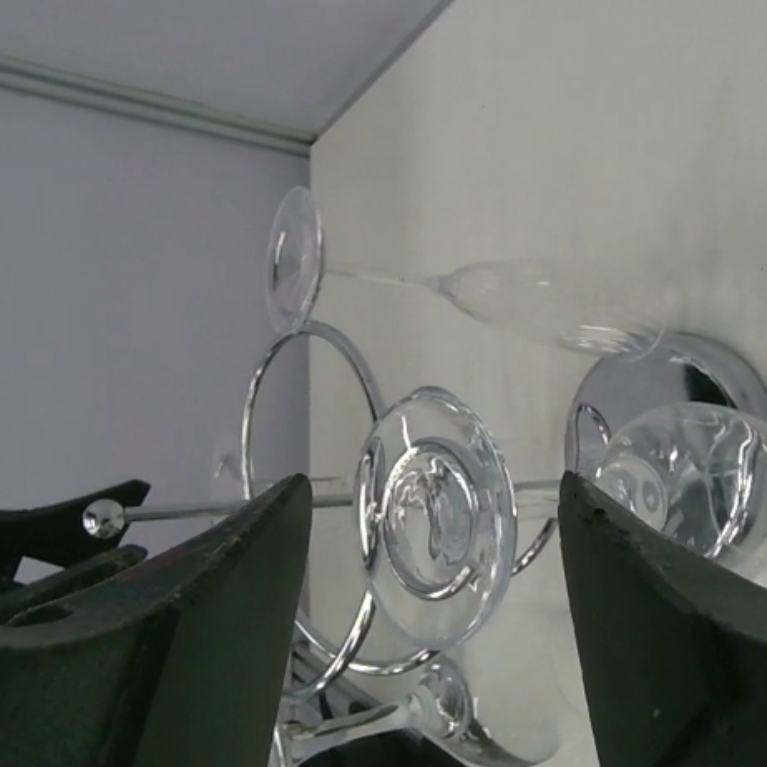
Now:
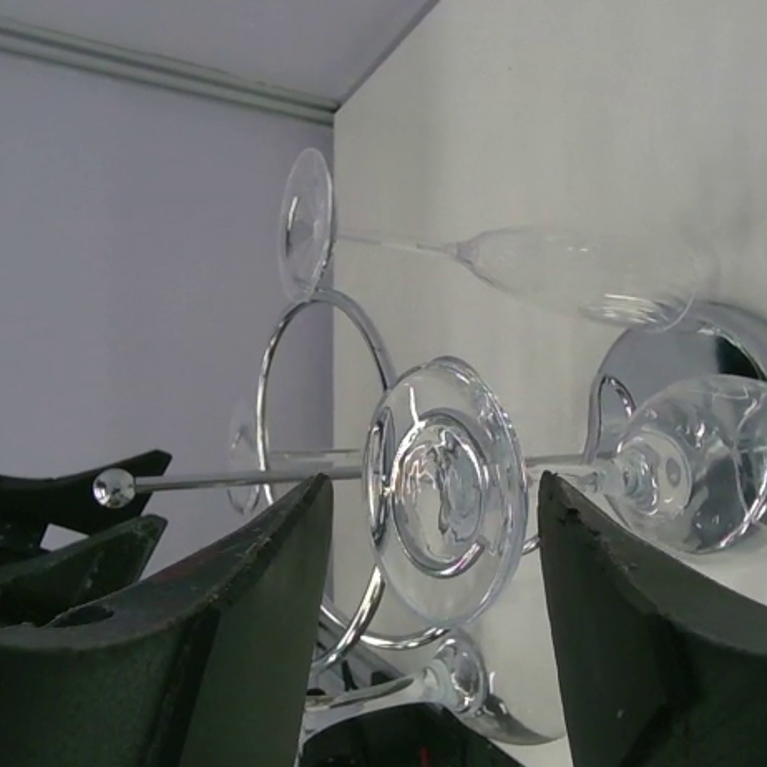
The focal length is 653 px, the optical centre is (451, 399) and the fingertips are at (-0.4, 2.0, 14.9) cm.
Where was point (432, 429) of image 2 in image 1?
[423, 456]
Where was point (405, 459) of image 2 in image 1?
[396, 485]
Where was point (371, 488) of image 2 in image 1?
[362, 515]
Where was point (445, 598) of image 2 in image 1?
[436, 620]
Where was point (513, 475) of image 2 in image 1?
[503, 499]
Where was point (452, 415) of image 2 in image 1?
[442, 444]
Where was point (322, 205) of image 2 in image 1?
[311, 240]
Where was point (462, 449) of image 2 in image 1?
[452, 475]
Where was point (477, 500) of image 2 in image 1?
[468, 524]
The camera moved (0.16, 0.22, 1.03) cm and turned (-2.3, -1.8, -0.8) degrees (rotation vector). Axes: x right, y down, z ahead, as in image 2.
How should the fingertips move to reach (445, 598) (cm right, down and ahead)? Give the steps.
In image 1: (436, 620)
Lens distortion: small
Without the rotation = (436, 620) rotated by (2.3, 1.8, 0.8) degrees = (454, 591)
Shift in x = 454 - 445 = 9 px, too small to triangulate
Estimated depth ~ 17.1 cm
Right of the camera = (x - centre x) * depth / focal length = (445 - 451) * 17.1 / 653 = -0.2 cm
Down from the camera = (y - centre y) * depth / focal length = (598 - 399) * 17.1 / 653 = 5.2 cm
From the fingertips = (right, down, depth) - fingertips = (-0.2, 5.2, 17.1) - (-0.4, 2.0, 14.9) = (0.2, 3.2, 2.2) cm
Between the fingers? no
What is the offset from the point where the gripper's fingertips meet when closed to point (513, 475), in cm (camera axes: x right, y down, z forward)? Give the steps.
In image 1: (503, 499)
Lens distortion: small
Without the rotation = (503, 499) rotated by (2.3, 1.8, 0.8) degrees = (522, 473)
Shift in x = 522 - 513 = 9 px, too small to triangulate
Estimated depth ~ 15.5 cm
Right of the camera = (x - centre x) * depth / focal length = (513 - 451) * 15.5 / 653 = 1.5 cm
Down from the camera = (y - centre y) * depth / focal length = (475 - 399) * 15.5 / 653 = 1.8 cm
From the fingertips = (right, down, depth) - fingertips = (1.5, 1.8, 15.5) - (-0.4, 2.0, 14.9) = (1.9, -0.2, 0.6) cm
Between the fingers? maybe
